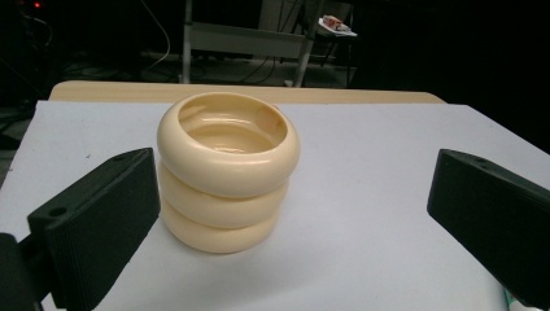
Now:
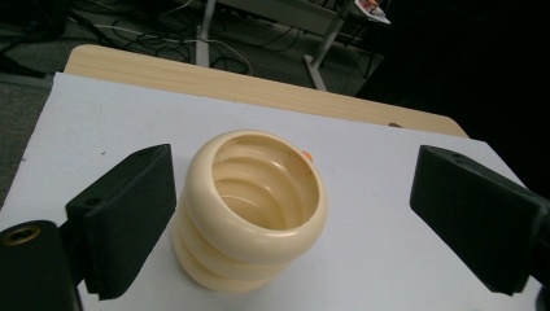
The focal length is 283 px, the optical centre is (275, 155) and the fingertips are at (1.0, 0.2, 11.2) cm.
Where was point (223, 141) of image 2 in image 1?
[187, 100]
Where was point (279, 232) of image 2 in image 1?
[251, 157]
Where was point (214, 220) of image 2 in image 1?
[190, 161]
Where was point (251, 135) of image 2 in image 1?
[215, 95]
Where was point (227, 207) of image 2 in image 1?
[197, 145]
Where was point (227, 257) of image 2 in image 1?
[212, 196]
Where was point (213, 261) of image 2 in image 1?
[199, 208]
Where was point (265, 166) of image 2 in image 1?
[238, 130]
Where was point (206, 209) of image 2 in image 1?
[179, 150]
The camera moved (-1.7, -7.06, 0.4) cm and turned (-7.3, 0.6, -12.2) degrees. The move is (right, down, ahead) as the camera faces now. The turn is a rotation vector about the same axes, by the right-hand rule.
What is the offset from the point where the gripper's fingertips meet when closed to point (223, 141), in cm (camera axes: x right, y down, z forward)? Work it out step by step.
Same point in image 1: (187, 100)
Lens distortion: small
With the camera's turn undone = (187, 100) rotated by (7.3, -0.6, 12.2) degrees = (198, 43)
Disparity in y = 43 - 141 = -98 px
Pixels from centre = 43 - 155 = -112 px
Depth = (focal length * move down - pixels from centre * move ahead) / disparity = (283 * (-7.06) - (-112) * 0.4) / (-98) = (-1997.98 - (-44.8)) / (-98) = -1953.18 / (-98) = 19.9 cm
Right of the camera = (x - centre x) * depth / focal length = (223 - 275) * 19.9 / 283 = -3.7 cm
Down from the camera = (y - centre y) * depth / focal length = (141 - 155) * 19.9 / 283 = -1.0 cm
From the fingertips = (right, down, depth) - fingertips = (-3.7, -1.0, 19.9) - (1.0, 0.2, 11.2) = (-4.7, -1.2, 8.7) cm
Between the fingers? no
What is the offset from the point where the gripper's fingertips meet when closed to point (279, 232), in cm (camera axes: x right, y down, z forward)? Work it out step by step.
Same point in image 1: (251, 157)
Lens distortion: small
With the camera's turn undone = (251, 157) rotated by (7.3, -0.6, 12.2) degrees = (252, 116)
Disparity in y = 116 - 232 = -116 px
Pixels from centre = 116 - 155 = -39 px
Depth = (focal length * move down - pixels from centre * move ahead) / disparity = (283 * (-7.06) - (-39) * 0.4) / (-116) = (-1997.98 - (-15.6)) / (-116) = -1982.38 / (-116) = 17.1 cm
Right of the camera = (x - centre x) * depth / focal length = (279 - 275) * 17.1 / 283 = 0.2 cm
Down from the camera = (y - centre y) * depth / focal length = (232 - 155) * 17.1 / 283 = 4.7 cm
From the fingertips = (right, down, depth) - fingertips = (0.2, 4.7, 17.1) - (1.0, 0.2, 11.2) = (-0.8, 4.5, 5.9) cm
Between the fingers? no
